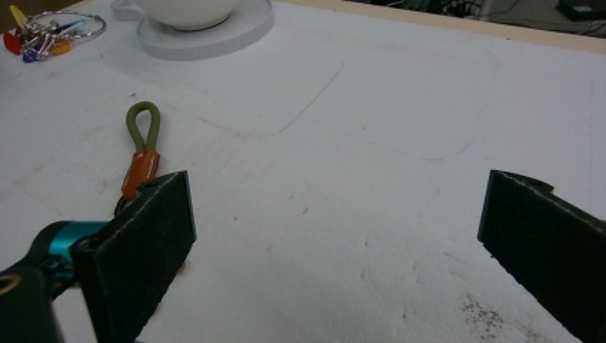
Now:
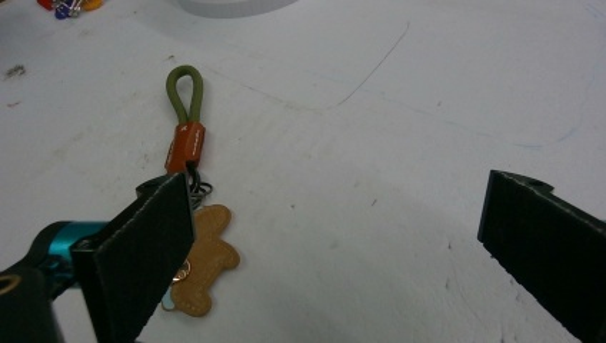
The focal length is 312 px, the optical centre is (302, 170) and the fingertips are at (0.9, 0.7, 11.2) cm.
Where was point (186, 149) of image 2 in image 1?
[141, 173]
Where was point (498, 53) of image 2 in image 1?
[412, 85]
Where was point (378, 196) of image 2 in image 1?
[308, 206]
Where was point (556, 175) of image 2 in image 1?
[454, 182]
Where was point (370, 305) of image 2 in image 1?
[297, 296]
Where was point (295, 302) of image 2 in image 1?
[232, 298]
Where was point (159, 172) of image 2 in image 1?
[116, 195]
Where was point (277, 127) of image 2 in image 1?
[226, 152]
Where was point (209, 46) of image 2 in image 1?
[168, 85]
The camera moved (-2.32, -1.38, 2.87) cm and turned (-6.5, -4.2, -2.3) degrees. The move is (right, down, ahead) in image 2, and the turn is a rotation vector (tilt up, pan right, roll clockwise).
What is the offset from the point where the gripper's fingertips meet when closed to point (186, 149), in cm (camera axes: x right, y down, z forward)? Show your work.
Match in image 1: (141, 173)
Lens distortion: small
Without the rotation = (141, 173) rotated by (6.5, 4.2, 2.3) degrees = (169, 132)
Parallax in x = 169 - 186 = -17 px
Pixels from centre = 169 - 302 = -133 px
Depth = (focal length * move right - pixels from centre * move ahead) / parallax = (312 * (-2.32) - (-133) * 2.87) / (-17) = (-723.84 - (-381.71)) / (-17) = -342.13 / (-17) = 20.1 cm
Right of the camera = (x - centre x) * depth / focal length = (186 - 302) * 20.1 / 312 = -7.5 cm
Down from the camera = (y - centre y) * depth / focal length = (149 - 170) * 20.1 / 312 = -1.4 cm
Offset = (right, down, depth) - fingertips = (-7.5, -1.4, 20.1) - (0.9, 0.7, 11.2) = (-8.4, -2.1, 8.9) cm
Between the fingers? no
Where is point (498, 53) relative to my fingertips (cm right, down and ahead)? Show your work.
Match in image 1: (412, 85)
Lens distortion: small
Without the rotation = (412, 85) rotated by (6.5, 4.2, 2.3) degrees = (448, 48)
Parallax in x = 448 - 498 = -50 px
Pixels from centre = 448 - 302 = 146 px
Depth = (focal length * move right - pixels from centre * move ahead) / parallax = (312 * (-2.32) - 146 * 2.87) / (-50) = (-723.84 - 419.02) / (-50) = -1142.86 / (-50) = 22.9 cm
Right of the camera ≈ 14.6 cm
Down from the camera ≈ -8.7 cm
Offset = (right, down, depth) - fingertips = (14.6, -8.7, 22.9) - (0.9, 0.7, 11.2) = (13.7, -9.4, 11.7) cm
Between the fingers? no
